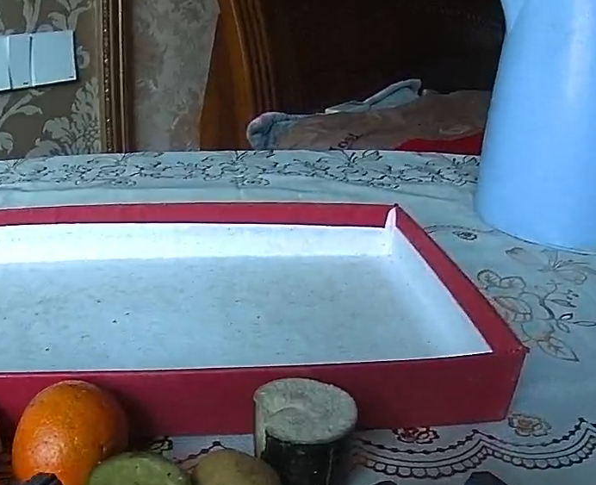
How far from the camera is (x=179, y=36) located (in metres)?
1.275

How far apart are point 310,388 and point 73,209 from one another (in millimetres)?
234

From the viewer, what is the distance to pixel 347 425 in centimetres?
20.1

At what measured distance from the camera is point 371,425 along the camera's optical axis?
245 millimetres

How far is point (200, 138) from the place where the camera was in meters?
1.373

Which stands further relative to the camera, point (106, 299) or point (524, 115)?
point (524, 115)

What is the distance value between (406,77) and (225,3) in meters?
0.714

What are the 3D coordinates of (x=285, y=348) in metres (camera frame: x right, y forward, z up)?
(-0.006, 0.301, -0.050)

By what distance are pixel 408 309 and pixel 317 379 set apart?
13.3cm

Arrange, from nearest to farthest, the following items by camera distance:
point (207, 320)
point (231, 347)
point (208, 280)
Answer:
1. point (231, 347)
2. point (207, 320)
3. point (208, 280)

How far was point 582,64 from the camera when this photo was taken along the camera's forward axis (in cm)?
44.5

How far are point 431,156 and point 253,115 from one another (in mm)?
615

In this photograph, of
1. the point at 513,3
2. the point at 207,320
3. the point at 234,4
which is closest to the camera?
the point at 207,320

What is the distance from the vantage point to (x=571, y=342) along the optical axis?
12.93 inches

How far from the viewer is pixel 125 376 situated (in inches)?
8.40

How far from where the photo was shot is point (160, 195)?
52.5cm

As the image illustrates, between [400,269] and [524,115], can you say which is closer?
[400,269]

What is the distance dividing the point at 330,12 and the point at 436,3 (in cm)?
64.6

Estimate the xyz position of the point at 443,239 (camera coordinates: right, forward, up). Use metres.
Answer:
(0.107, 0.466, 0.003)

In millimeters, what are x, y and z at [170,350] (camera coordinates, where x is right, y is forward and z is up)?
(-60, 297, -50)

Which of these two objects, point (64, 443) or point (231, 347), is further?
point (231, 347)

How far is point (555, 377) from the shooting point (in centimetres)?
29.2

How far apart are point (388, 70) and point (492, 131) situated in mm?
1267
